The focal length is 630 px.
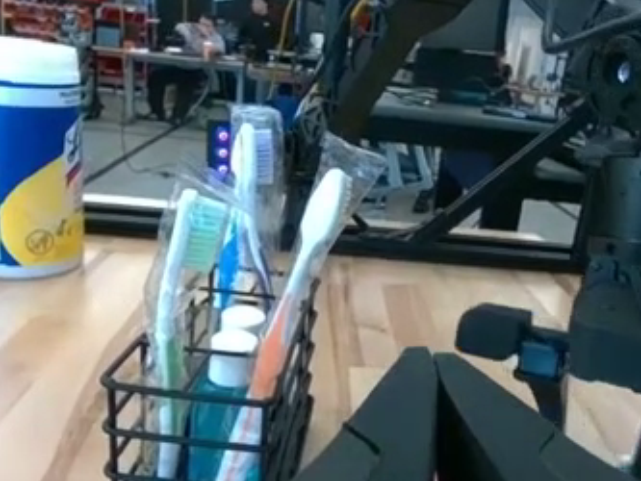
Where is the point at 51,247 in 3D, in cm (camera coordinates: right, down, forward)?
(-25.9, 0.8, 62.7)

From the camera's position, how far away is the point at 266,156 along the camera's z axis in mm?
355

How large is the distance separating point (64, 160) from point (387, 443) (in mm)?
609

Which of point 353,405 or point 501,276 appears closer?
point 353,405

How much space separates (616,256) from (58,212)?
51.1 centimetres

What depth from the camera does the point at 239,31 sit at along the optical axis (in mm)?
4600

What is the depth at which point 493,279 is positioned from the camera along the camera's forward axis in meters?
0.737

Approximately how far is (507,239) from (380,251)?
0.184 meters

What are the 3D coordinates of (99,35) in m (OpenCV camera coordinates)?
(-1.534, -1.428, 4.566)

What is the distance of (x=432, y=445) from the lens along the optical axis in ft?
0.239

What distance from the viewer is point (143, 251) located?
0.721 m

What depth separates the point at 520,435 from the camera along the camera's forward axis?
7.1 cm

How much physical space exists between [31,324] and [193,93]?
4271 millimetres

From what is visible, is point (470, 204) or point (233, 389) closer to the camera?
point (233, 389)

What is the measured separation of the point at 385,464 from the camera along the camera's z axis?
0.065m

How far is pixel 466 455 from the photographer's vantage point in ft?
0.253

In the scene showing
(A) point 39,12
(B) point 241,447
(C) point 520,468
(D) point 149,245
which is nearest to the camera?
(C) point 520,468

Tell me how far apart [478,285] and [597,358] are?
405 millimetres

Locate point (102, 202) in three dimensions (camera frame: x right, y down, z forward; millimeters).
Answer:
(-274, -47, 823)

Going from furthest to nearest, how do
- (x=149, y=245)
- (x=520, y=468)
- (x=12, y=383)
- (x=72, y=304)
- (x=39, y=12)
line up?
(x=39, y=12) → (x=149, y=245) → (x=72, y=304) → (x=12, y=383) → (x=520, y=468)

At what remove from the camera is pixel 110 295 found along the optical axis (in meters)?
0.607

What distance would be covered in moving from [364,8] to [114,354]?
1.198 ft

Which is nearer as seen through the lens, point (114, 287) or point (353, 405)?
point (353, 405)
